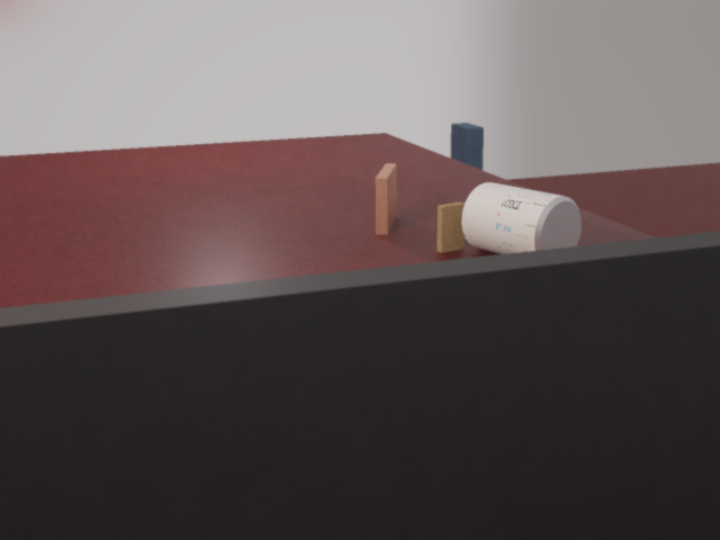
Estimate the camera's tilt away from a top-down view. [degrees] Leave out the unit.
73
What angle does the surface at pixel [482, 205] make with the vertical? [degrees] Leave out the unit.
34
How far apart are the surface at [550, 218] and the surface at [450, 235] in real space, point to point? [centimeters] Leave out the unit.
12.5
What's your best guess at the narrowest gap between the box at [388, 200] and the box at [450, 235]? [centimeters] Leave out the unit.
9.2
